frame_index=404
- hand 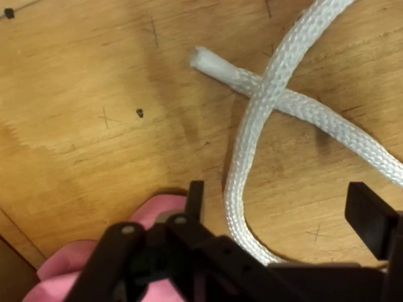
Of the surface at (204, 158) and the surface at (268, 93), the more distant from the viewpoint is the surface at (204, 158).
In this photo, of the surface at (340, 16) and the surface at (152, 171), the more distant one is the surface at (152, 171).
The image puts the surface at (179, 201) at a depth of 21.9 cm.
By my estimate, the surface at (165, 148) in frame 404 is 20.8 cm from the camera.
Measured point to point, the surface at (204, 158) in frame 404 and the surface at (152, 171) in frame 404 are 3.8 cm apart.
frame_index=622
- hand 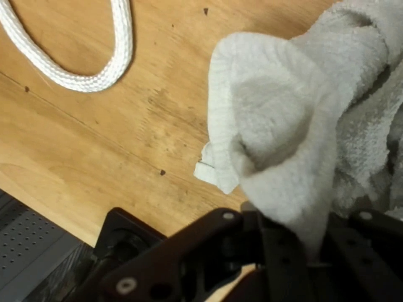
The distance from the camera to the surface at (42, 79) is 29.3 cm.
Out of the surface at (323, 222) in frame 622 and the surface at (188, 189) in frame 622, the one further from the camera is the surface at (188, 189) in frame 622.
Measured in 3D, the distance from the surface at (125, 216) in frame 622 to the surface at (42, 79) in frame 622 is 15.3 cm.
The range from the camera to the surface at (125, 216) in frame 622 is 32.2 cm.
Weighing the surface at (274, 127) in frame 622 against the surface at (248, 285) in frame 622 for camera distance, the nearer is the surface at (248, 285) in frame 622.
